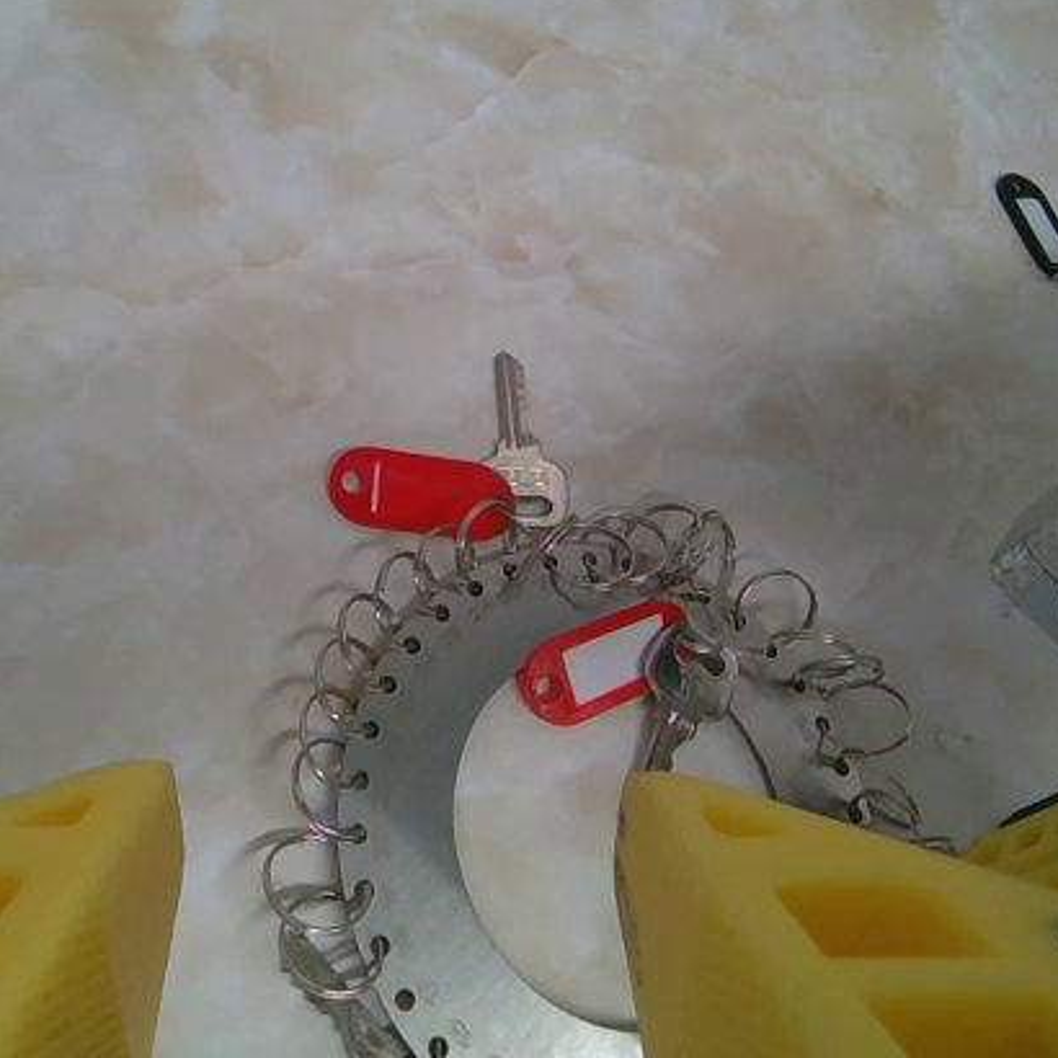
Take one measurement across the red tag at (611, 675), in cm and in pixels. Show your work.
Actual size ≈ 2.2 cm
Edges: (591, 622), (623, 704)
Apparent size = √((623 - 591)² + (704 - 622)²) = 88 px
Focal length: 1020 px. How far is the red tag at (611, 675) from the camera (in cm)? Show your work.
Depth = focal length × actual size / apparent size = 1020 × 2.2 / 88 = 25.5 cm
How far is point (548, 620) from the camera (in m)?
0.261
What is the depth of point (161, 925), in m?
0.090
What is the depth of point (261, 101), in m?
0.309
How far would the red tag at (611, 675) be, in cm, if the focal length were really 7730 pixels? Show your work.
Depth = focal length × actual size / apparent size = 7730 × 2.2 / 88 = 193.2 cm
